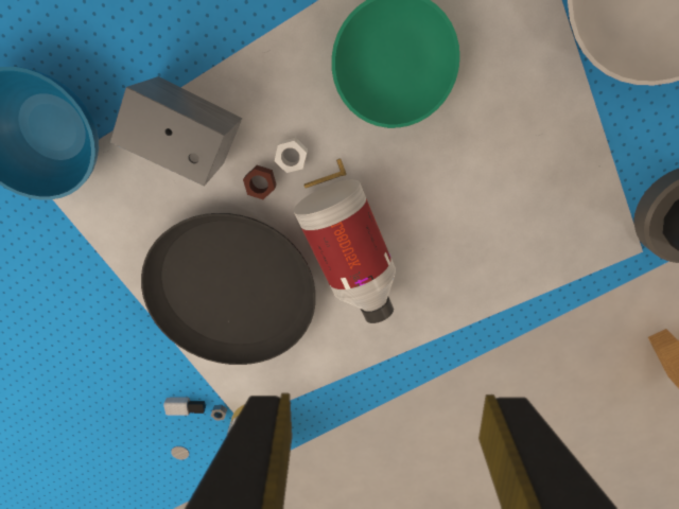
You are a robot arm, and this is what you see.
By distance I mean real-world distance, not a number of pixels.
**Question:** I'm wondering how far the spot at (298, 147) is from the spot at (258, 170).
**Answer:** 4 centimetres

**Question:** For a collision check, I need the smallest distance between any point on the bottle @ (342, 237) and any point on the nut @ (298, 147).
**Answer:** 3 centimetres

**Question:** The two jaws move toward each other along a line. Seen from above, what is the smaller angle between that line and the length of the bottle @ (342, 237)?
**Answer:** 67°

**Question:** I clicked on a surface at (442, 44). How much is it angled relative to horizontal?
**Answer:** 49°

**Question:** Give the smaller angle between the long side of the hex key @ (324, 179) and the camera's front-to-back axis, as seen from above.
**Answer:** 67°

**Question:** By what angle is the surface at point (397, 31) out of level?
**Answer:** 2°

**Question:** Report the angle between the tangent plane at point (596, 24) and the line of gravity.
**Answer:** 53°

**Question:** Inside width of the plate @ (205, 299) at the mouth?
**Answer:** 17 centimetres

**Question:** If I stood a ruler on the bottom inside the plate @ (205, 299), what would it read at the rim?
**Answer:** 2 centimetres

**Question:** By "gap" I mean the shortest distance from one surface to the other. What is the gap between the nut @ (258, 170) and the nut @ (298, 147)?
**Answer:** 1 centimetre

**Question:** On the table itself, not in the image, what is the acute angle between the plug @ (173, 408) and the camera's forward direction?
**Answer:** 86°

